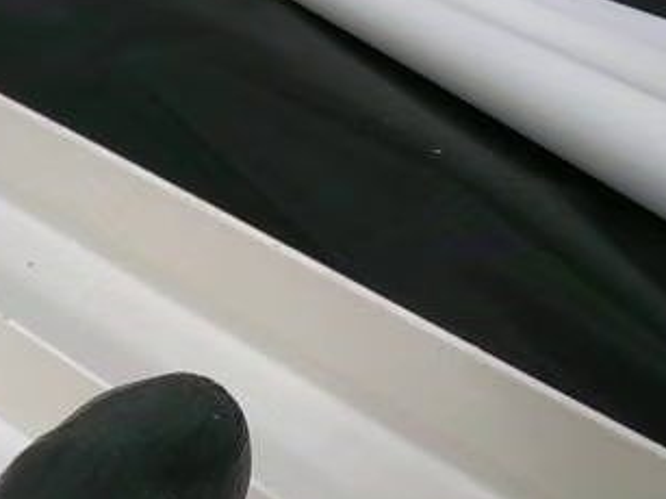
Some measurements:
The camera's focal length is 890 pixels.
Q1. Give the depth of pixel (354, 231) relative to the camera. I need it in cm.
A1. Its depth is about 24.8 cm.

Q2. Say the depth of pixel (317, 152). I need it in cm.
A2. Approximately 27.6 cm.

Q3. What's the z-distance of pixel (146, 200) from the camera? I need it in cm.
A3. Somewhere near 22.2 cm.

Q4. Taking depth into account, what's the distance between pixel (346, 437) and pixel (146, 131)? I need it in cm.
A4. Roughly 13.0 cm in a straight line.

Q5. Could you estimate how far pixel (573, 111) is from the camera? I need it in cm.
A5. It's roughly 28.5 cm from the lens.

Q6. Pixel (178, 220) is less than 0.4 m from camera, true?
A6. yes

